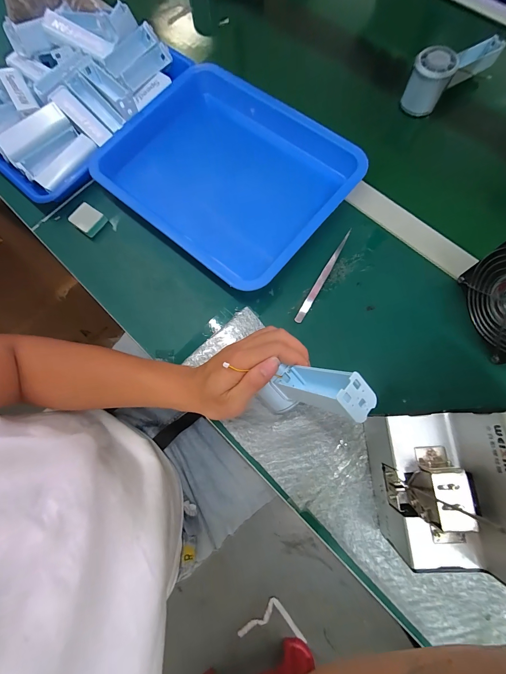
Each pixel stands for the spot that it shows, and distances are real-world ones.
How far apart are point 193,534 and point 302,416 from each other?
0.272 metres

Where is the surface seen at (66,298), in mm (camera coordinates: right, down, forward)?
(-493, -98, 749)

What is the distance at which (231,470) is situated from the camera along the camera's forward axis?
0.453 m

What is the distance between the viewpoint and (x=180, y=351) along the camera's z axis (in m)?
0.368

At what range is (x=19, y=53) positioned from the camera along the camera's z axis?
1.479 feet

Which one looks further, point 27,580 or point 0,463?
point 0,463

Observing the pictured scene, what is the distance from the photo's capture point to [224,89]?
1.426 ft

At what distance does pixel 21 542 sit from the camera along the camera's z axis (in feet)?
0.622

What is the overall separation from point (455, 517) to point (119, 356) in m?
0.357

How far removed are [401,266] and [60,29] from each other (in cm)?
61.3

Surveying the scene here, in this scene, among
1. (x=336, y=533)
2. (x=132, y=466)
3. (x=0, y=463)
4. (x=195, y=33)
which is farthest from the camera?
(x=195, y=33)

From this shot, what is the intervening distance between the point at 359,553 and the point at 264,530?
32.81 inches

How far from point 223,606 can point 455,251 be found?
3.931ft

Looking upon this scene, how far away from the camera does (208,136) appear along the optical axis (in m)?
0.458

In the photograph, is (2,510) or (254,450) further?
(254,450)

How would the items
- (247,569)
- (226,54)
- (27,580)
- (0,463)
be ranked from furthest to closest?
1. (247,569)
2. (226,54)
3. (0,463)
4. (27,580)

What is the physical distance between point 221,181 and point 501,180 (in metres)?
0.440

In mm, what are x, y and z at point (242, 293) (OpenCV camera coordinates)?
(-14, -56, 378)

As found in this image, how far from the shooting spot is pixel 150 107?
1.430 ft

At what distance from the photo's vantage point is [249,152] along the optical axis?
46.9cm

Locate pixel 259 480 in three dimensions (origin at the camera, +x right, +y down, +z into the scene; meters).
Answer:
(0.011, 0.240, 0.460)

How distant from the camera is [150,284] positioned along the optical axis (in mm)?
424

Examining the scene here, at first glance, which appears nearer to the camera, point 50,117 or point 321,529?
point 321,529
